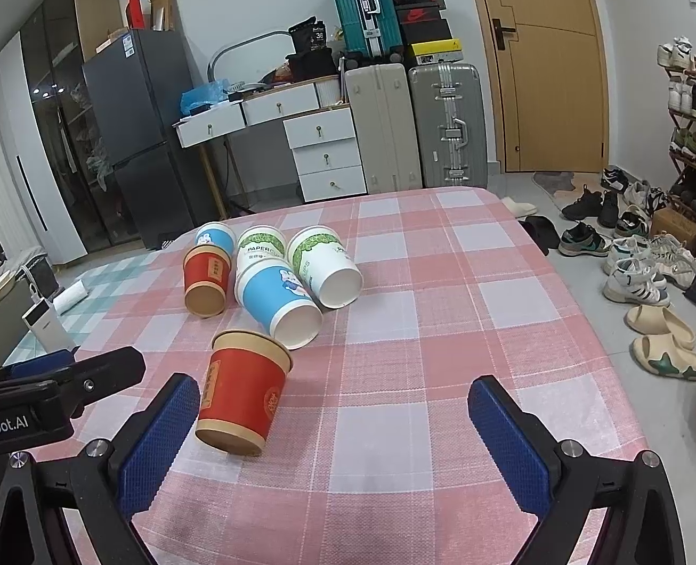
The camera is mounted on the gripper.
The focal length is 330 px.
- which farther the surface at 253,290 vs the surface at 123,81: surface at 123,81
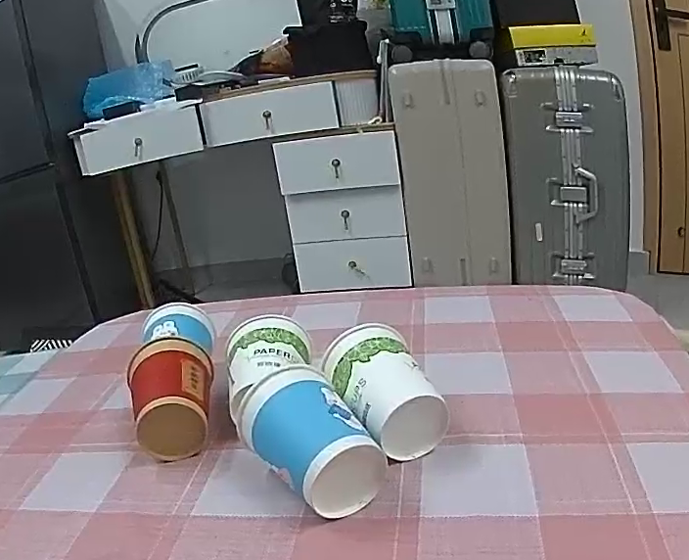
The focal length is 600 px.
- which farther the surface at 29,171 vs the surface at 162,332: surface at 29,171
